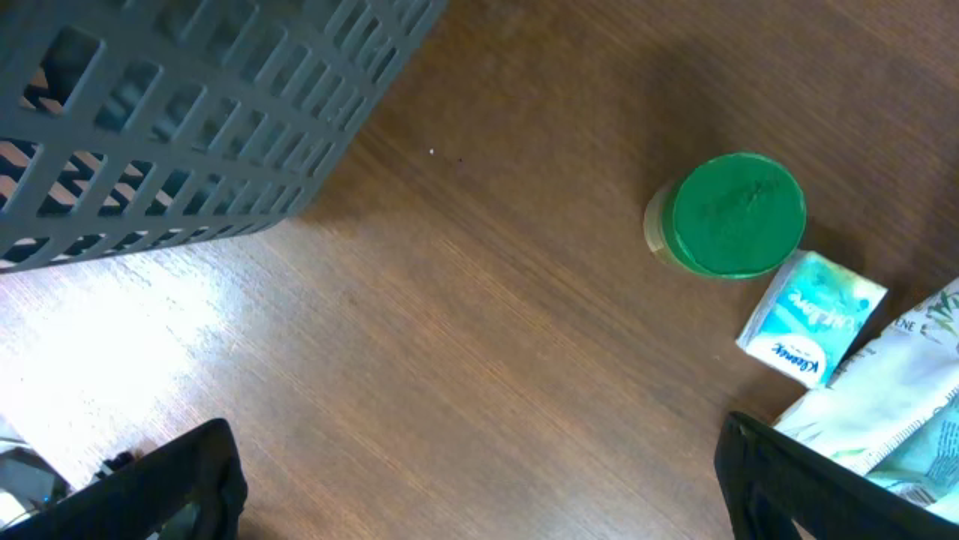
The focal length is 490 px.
In this picture, the green jar is positioned, with respect to the gray basket at pixel x=188, y=104, to the right.
The green jar is the target; the vertical direction the gray basket at pixel x=188, y=104 needs to travel in the image is down.
